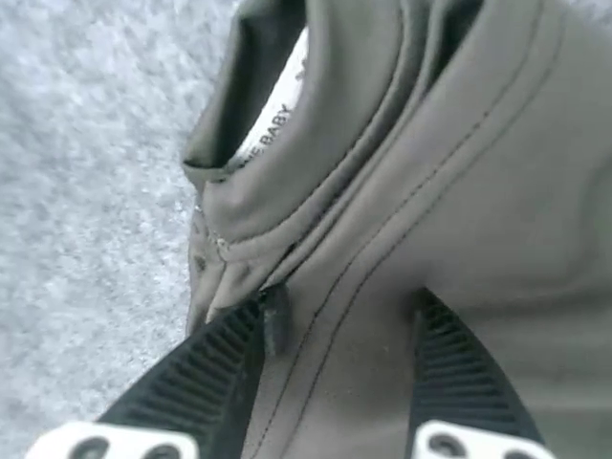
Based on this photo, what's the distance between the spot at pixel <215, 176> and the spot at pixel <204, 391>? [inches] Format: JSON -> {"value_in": 2.0}
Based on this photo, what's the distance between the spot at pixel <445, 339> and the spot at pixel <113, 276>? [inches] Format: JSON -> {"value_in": 3.8}
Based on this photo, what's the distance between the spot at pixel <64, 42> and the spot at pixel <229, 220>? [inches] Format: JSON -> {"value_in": 2.3}
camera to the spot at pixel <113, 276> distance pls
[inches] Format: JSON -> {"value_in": 5.1}
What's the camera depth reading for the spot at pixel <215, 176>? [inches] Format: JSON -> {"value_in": 4.3}
